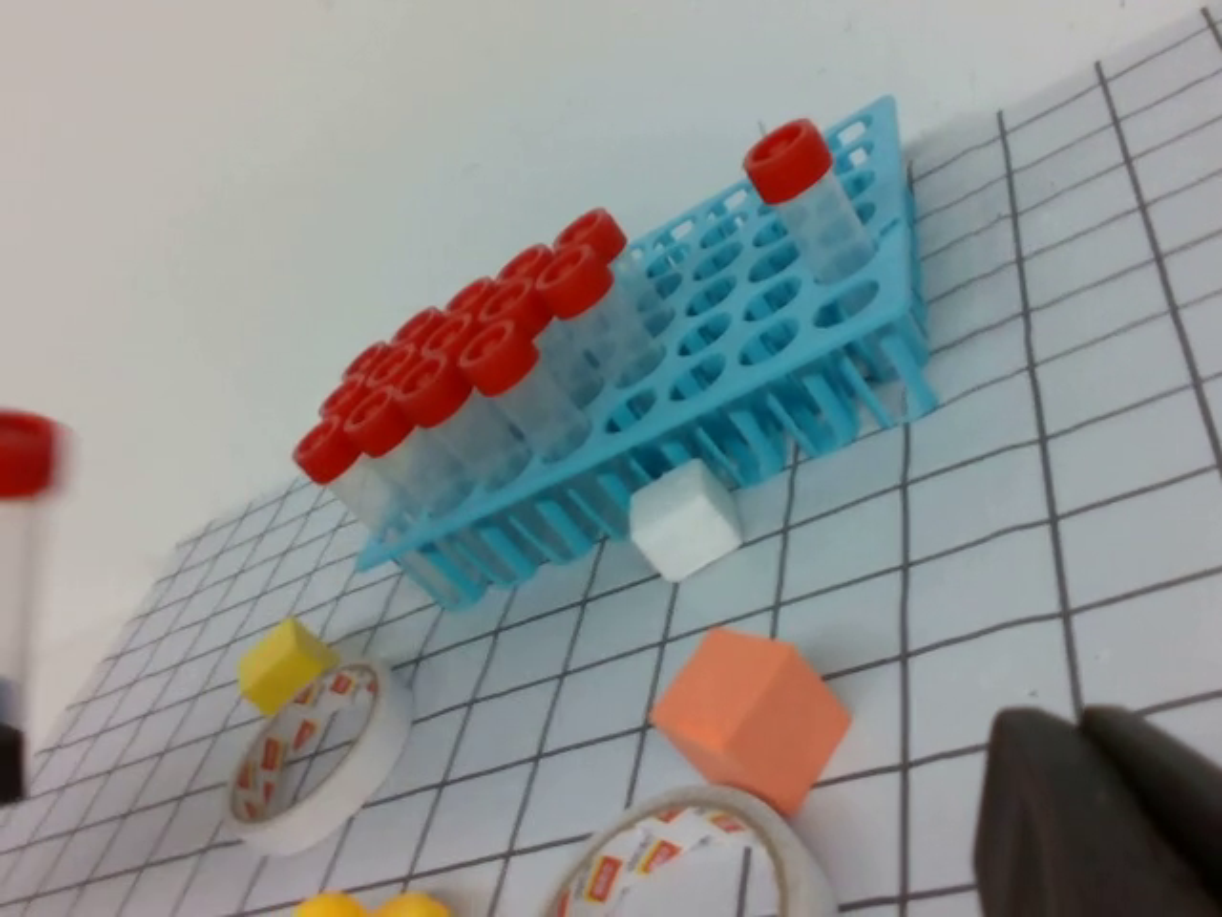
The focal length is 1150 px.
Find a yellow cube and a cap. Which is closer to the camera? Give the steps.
Yellow cube: at (291, 658), depth ≈ 52.0 cm
Cap: at (791, 157), depth ≈ 39.9 cm
Comparison: 39.9 < 52.0
Closer: cap
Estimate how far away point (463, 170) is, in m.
0.640
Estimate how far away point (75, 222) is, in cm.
70.9
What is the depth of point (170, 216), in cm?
69.4
